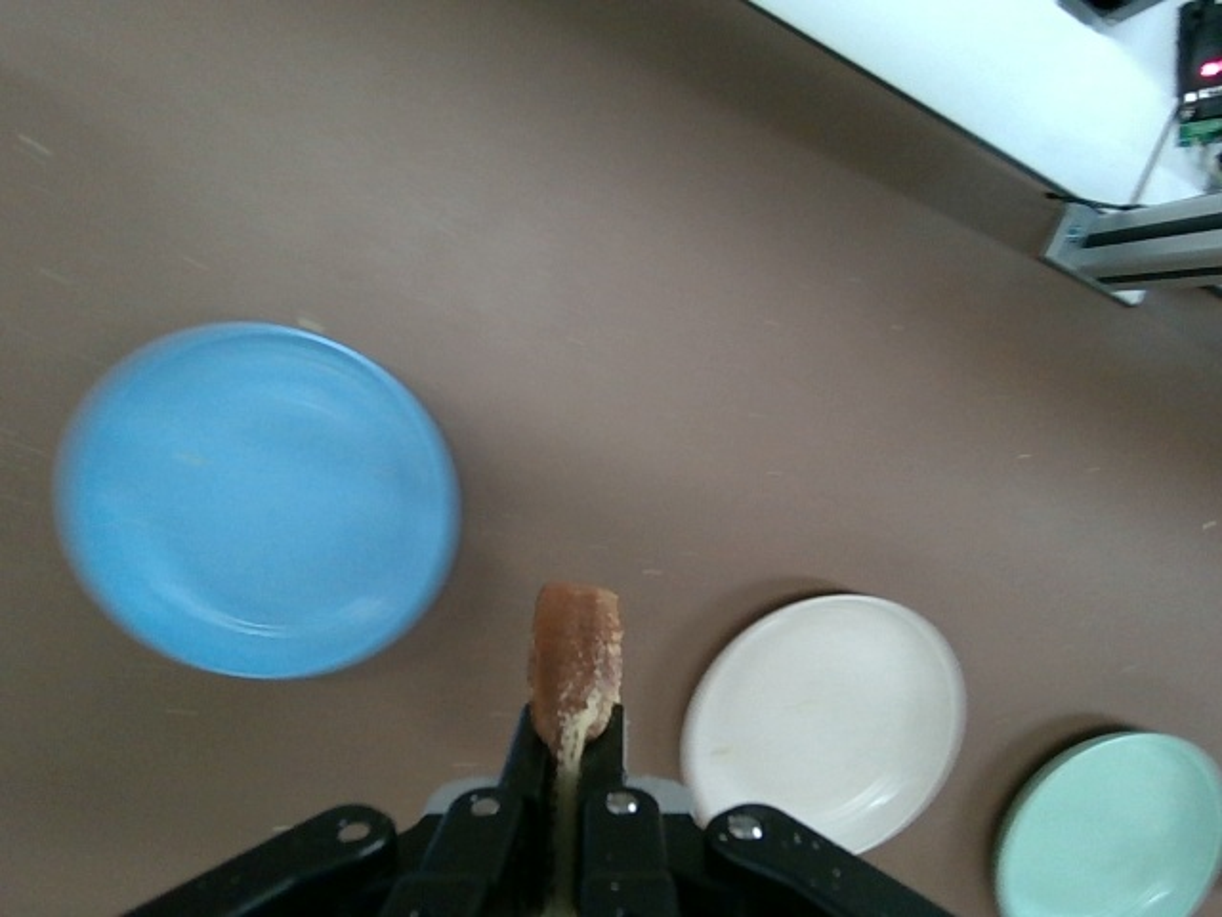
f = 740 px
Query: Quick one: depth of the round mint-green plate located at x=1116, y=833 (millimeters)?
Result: 580 millimeters
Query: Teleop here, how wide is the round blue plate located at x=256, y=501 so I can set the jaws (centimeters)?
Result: 22.2 centimeters
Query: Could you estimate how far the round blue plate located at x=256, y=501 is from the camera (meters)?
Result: 0.420 meters
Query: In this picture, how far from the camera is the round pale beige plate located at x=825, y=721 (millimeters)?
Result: 517 millimeters
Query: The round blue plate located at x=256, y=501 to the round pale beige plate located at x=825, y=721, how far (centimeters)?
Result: 39.8 centimeters
